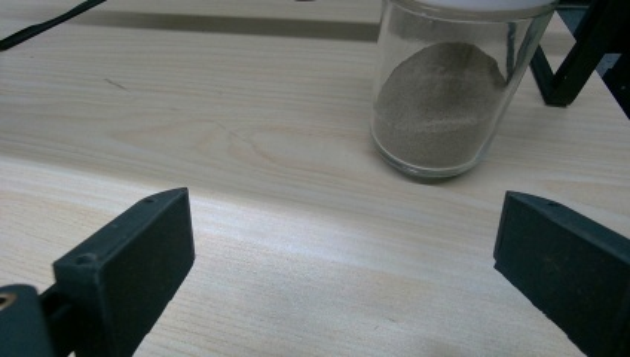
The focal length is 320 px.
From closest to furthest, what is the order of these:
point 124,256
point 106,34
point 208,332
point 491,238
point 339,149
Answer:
point 124,256
point 208,332
point 491,238
point 339,149
point 106,34

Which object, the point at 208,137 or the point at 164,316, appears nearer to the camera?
the point at 164,316

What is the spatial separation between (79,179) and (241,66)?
18.9 centimetres

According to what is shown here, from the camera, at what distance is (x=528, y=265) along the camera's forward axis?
0.283 feet

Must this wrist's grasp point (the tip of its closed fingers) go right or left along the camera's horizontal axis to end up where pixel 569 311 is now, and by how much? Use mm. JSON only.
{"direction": "right", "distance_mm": 51}

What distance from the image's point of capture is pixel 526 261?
0.086 m

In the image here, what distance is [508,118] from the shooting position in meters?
0.271

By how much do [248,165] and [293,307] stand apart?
0.114 m

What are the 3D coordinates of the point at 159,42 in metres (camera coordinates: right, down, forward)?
(-0.191, -0.167, 0.395)

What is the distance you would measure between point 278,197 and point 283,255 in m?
0.045

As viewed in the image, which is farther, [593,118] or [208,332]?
[593,118]

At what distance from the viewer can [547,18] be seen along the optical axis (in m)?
0.159

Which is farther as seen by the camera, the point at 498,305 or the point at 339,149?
the point at 339,149

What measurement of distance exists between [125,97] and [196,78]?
7.1 centimetres

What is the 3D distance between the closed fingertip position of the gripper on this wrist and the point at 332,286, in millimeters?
87

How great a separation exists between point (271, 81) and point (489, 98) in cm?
20.8

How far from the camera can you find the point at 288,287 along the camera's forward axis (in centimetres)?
18.0

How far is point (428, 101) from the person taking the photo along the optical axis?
189 millimetres

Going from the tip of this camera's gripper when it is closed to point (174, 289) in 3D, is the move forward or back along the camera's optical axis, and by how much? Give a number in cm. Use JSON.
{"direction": "back", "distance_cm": 3.0}

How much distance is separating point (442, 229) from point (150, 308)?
0.175 m

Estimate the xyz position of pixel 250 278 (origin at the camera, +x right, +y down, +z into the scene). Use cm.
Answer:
(-3.7, 5.8, 18.5)

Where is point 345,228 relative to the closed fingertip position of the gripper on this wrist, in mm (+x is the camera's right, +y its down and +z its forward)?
(11, 25, 93)

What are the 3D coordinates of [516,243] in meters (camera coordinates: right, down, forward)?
(0.056, 0.018, 0.090)

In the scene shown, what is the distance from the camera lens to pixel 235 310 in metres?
0.173

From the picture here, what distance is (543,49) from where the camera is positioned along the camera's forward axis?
12.94 inches

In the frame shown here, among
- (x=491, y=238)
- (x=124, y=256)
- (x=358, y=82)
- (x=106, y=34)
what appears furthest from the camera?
(x=106, y=34)

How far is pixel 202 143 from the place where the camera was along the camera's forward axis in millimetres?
266
